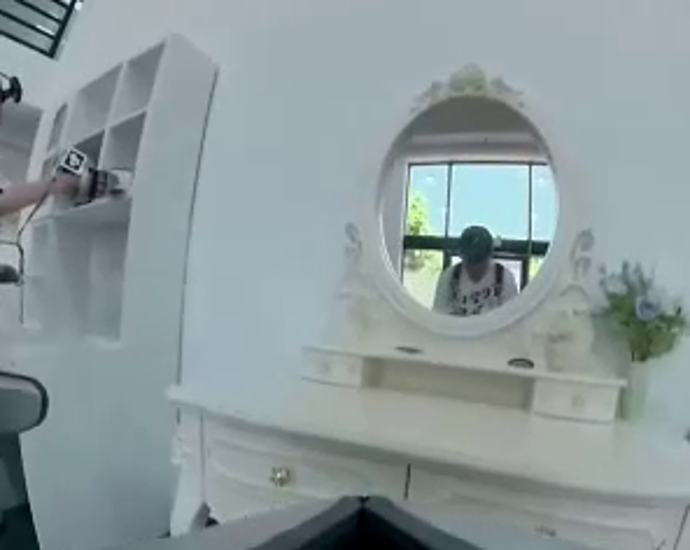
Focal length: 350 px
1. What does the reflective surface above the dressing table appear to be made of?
The reflective surface appears to be made of glass.
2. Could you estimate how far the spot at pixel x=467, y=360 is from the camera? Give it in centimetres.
78 centimeters
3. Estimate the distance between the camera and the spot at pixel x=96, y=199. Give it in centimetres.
116 centimeters
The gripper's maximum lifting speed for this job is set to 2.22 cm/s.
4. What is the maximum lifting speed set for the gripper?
2.22 cm/s
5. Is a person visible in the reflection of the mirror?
Yes, a person is visible in the mirror's reflection.
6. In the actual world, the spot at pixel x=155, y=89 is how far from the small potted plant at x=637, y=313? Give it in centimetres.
152 centimeters
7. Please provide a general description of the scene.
The scene shows a bright room with pale walls and an ornate white dressing table bearing a mirror, with a vase of flowers and greenery to its right. On the left stands a white shelving unit with open compartments, where an arm with a device bearing a black-and-white square marker reaches toward a shelf. The mirror reflects a person wearing a dark cap in front of large windows.
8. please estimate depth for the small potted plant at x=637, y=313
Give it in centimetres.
54 centimeters
